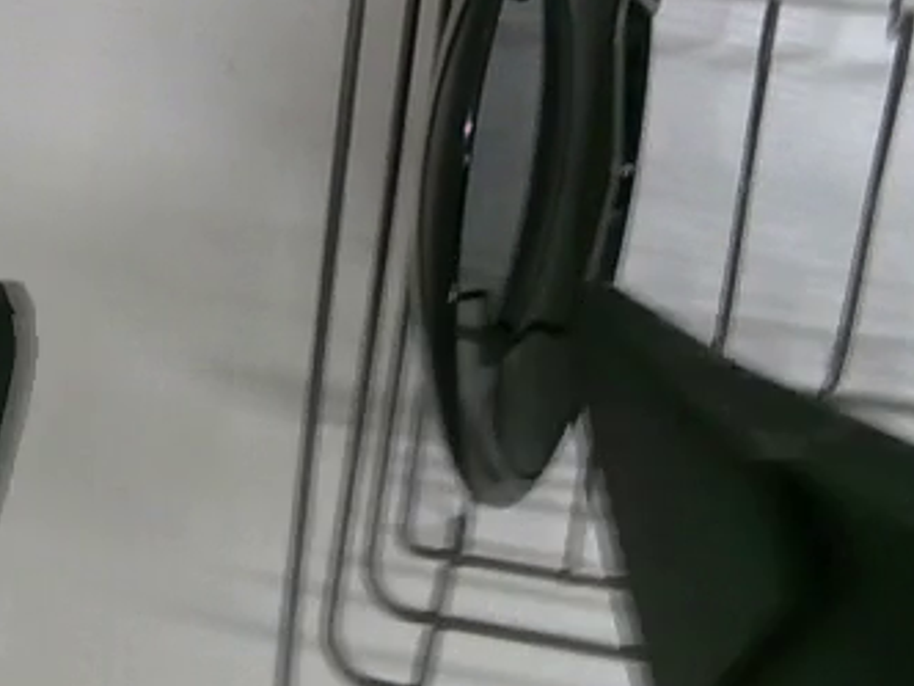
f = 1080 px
Could you estimate how far the black plate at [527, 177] is from the camera? Give it in mm. Use a full sentence.
The black plate sits 202 millimetres from the camera.
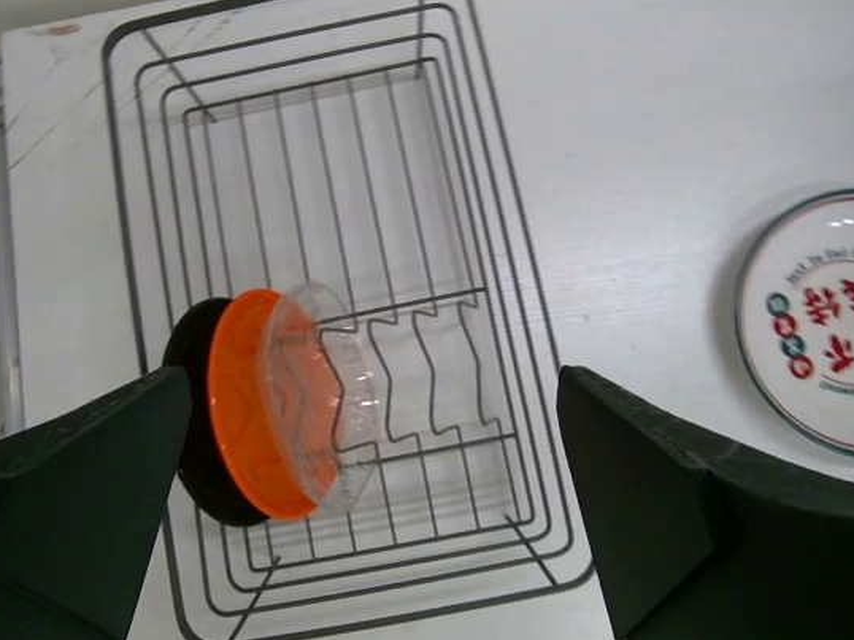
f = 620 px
Could you estimate how far the rack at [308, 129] is from the camera? Give it in mm. Use a full sentence.
The rack sits 511 millimetres from the camera.
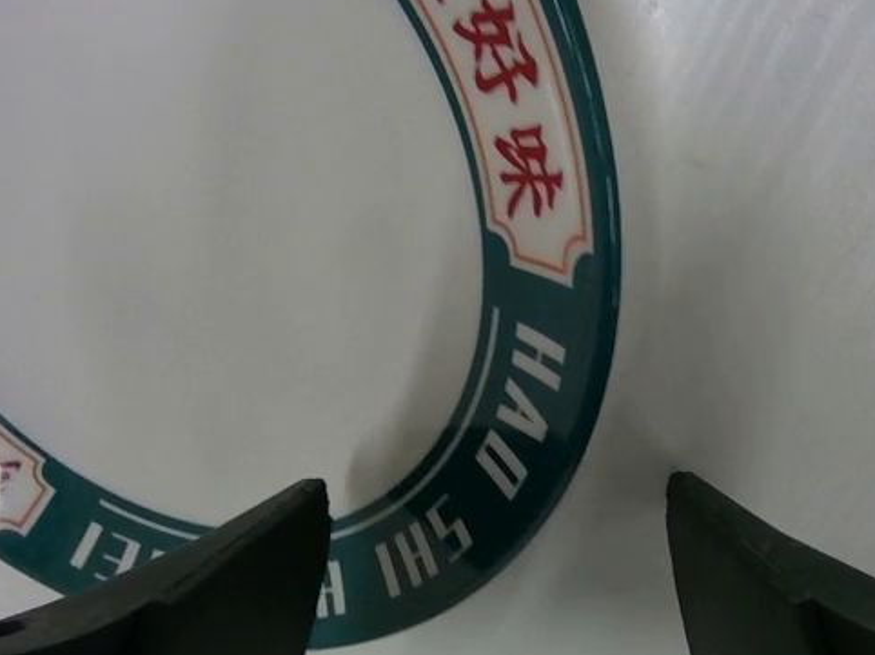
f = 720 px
Could you estimate how far the plate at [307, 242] is from the camera? Give it in mm. Use a full sentence.
The plate sits 137 millimetres from the camera.
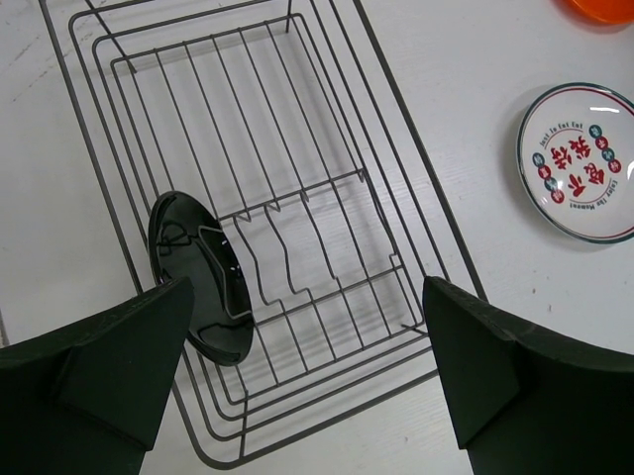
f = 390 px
Could you estimate how far the rack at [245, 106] is from the camera? Give it in mm. Use a full sentence.
The rack sits 422 millimetres from the camera.
